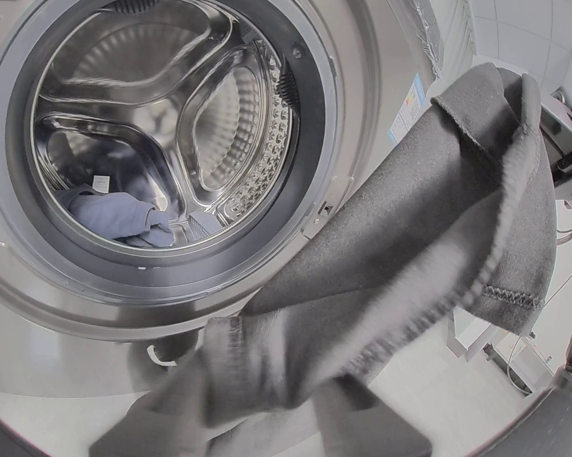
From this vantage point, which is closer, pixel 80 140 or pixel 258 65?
pixel 80 140

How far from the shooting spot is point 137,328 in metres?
0.209

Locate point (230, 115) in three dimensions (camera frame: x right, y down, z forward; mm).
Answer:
(-121, -260, 438)

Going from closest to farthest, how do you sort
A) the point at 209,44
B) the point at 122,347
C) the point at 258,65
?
the point at 122,347
the point at 209,44
the point at 258,65

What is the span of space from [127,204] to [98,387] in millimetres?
323

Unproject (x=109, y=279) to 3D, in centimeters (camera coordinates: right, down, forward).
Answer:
(-17.4, 5.3, 16.4)

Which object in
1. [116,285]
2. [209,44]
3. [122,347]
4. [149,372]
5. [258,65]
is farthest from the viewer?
[258,65]

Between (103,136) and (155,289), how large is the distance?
33.6 cm

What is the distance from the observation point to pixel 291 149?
282 millimetres

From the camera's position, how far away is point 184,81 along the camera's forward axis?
12.61 inches

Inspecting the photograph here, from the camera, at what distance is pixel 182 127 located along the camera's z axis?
0.367 m

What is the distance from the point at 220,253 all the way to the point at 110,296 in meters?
0.153

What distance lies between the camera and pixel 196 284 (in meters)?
0.233

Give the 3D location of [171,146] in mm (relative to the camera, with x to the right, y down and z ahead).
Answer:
(-231, -170, 378)

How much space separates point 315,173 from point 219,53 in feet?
1.127

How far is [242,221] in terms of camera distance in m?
0.317

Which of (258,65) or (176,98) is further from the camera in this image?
(258,65)

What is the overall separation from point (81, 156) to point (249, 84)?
0.399m

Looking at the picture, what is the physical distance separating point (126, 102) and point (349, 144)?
15.07 inches

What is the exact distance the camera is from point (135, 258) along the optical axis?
227 millimetres

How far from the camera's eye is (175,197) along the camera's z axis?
459 mm

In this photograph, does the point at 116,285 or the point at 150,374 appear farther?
the point at 150,374

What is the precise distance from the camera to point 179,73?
0.309 metres
